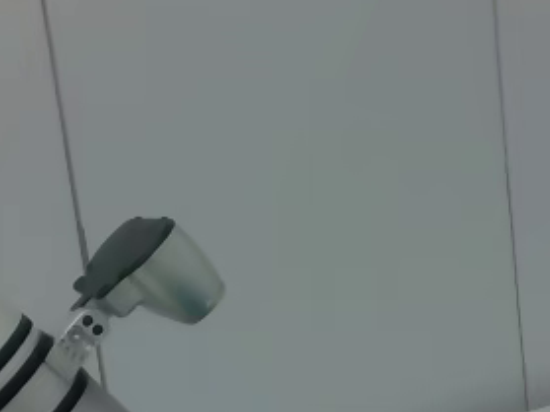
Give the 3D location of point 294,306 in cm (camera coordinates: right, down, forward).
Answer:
(1.6, 8.2, 96.6)

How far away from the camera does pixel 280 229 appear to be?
0.96 metres

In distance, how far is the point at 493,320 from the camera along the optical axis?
105.5cm

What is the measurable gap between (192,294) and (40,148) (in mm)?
341

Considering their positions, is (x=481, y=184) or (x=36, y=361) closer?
(x=36, y=361)

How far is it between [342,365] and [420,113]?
0.22m

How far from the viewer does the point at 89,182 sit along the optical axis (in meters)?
0.89

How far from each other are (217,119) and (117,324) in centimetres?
17.6

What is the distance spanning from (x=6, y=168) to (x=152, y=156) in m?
0.11

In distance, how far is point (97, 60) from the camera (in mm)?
885

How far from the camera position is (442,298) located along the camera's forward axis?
1.03 metres

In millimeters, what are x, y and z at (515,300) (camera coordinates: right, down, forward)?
(215, 85, 1063)

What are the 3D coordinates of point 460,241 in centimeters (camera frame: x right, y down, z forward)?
(16.0, 3.1, 103.0)

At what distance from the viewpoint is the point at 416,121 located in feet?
3.28

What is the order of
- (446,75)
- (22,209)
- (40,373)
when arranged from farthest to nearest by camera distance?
1. (446,75)
2. (22,209)
3. (40,373)

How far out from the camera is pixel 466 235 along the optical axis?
103.3 centimetres

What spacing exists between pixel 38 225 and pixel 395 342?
1.064 feet

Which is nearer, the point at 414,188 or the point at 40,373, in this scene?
the point at 40,373

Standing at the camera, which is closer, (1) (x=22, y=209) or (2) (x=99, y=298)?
(2) (x=99, y=298)

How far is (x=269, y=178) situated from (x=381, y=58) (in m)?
0.14

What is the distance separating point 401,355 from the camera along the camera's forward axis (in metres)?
1.02

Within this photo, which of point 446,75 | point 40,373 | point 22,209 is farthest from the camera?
point 446,75

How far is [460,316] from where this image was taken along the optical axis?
1038 mm
